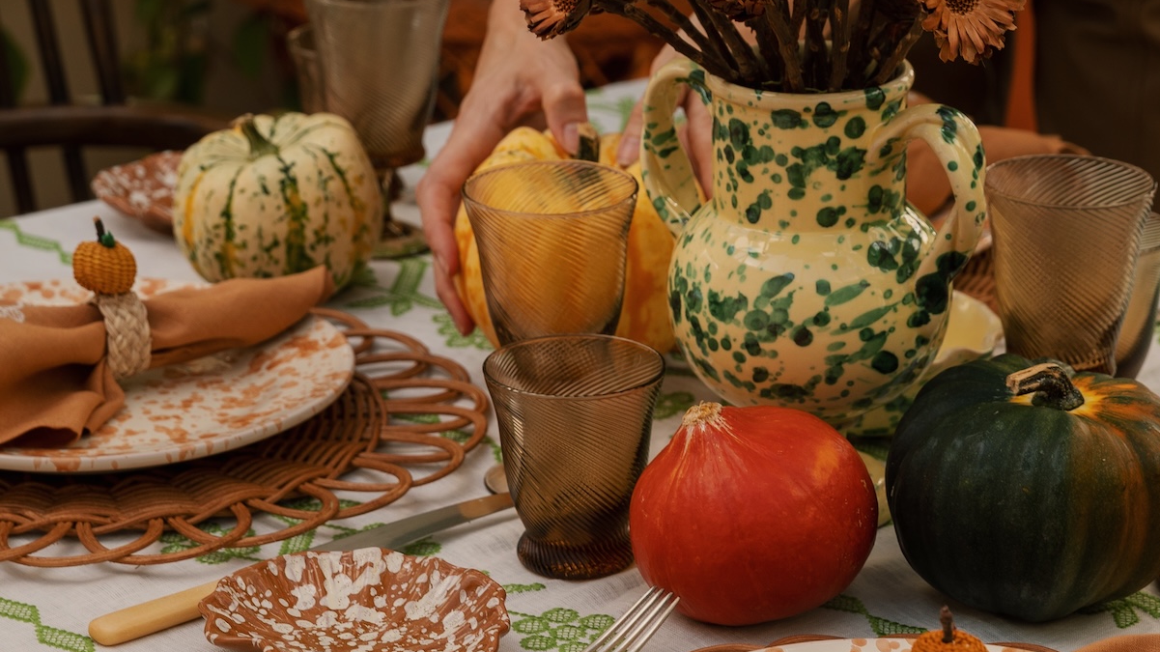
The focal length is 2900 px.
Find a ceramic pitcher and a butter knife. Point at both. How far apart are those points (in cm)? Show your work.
Ceramic pitcher: pixel (811, 242), depth ~ 145.2 cm
Butter knife: pixel (373, 540), depth ~ 143.3 cm
Gap in the image plane ~ 26.3 cm
Depth gap = 145.2 - 143.3 = 1.9 cm
Total distance = sqrt(gap in the image plane**2 + depth gap**2) = sqrt(26.3**2 + 1.9**2) = 26.4 cm
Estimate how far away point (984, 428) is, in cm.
134.9
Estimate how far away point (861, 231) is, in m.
1.458
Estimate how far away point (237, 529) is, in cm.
144.1
